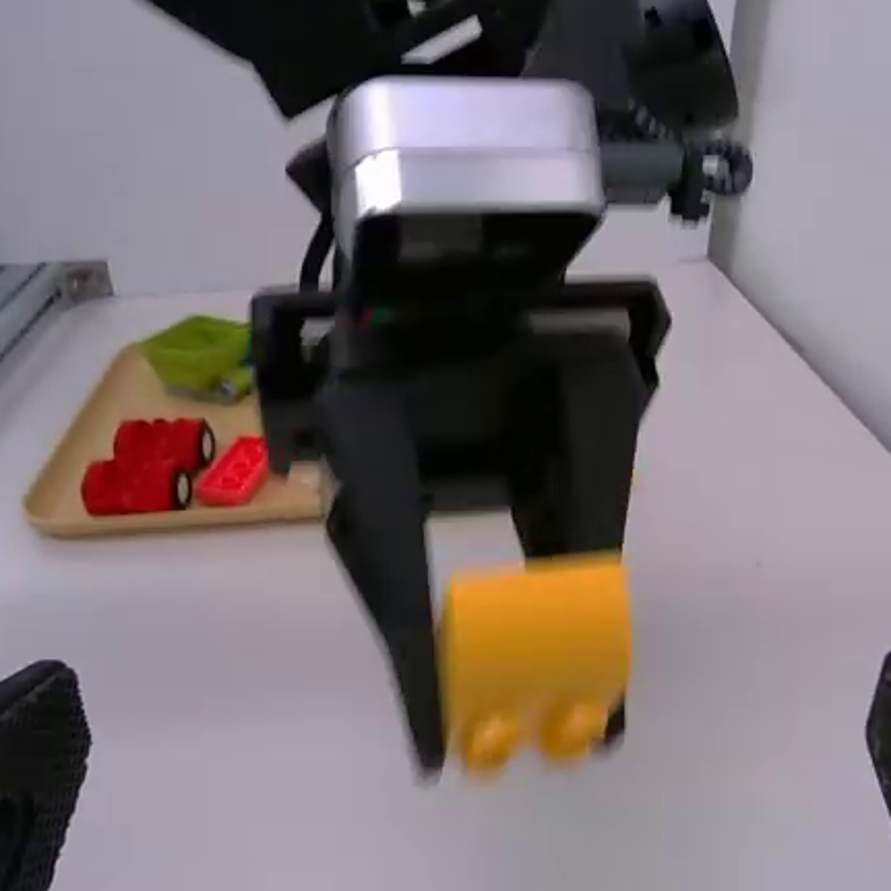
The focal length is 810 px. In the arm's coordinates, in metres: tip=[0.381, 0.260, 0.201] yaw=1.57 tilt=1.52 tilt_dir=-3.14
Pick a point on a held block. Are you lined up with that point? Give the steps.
Held block: at (534, 650)
Spot straight below the gripper: below the image
Error right in the image ~ 0.010 m
Error up in the image ~ 0.036 m
Image right, in the arm's axes = (cos(yaw), sin(yaw)) = (cos(1.57), sin(1.57)) = (0.001, 1.000)
Image up, in the arm's axes = (-sin(yaw), cos(yaw)) = (-1.000, 0.001)
Move = error right * image right + error up * image up = 0.010 * (0.001, 1.000) + 0.036 * (-1.000, 0.001) = (-0.036, 0.010) m
Target = tip + move = (0.381, 0.260) + (-0.036, 0.010) = (0.345, 0.270) m
Length of the move = sqrt((-0.036)**2 + 0.010**2) = 0.037 m
Lined up (within 0.02 m)? 0.037 >= 0.02, so no
